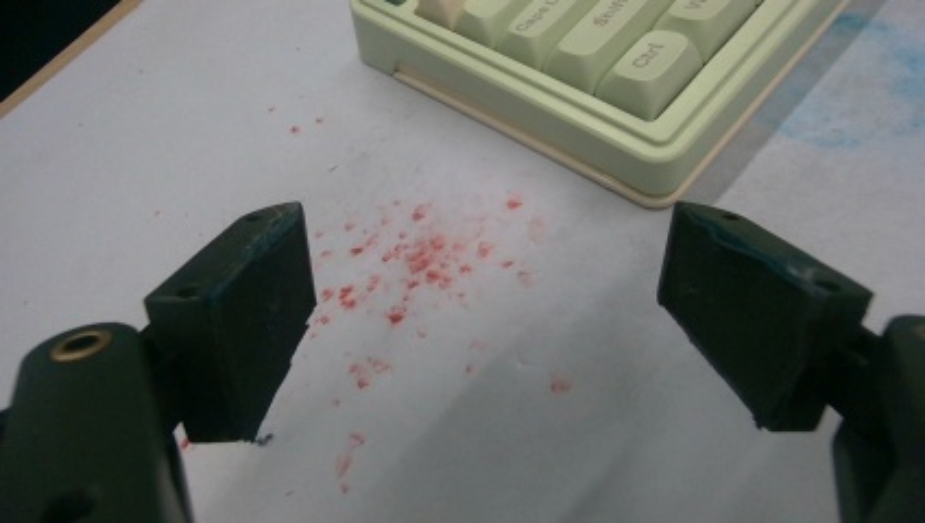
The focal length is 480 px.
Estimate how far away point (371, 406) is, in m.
0.132
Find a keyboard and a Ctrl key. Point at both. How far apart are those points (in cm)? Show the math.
Keyboard: pixel (620, 81), depth ≈ 12.1 cm
Ctrl key: pixel (659, 64), depth ≈ 11.8 cm
Gap across the image ≈ 1.0 cm
Depth gap = 12.1 - 11.8 = 0.3 cm
Total distance = √(gap across the image² + depth gap²) = √(1.0² + 0.3²) = 1.0 cm
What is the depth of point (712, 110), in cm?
11.8
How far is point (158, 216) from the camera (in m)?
0.205
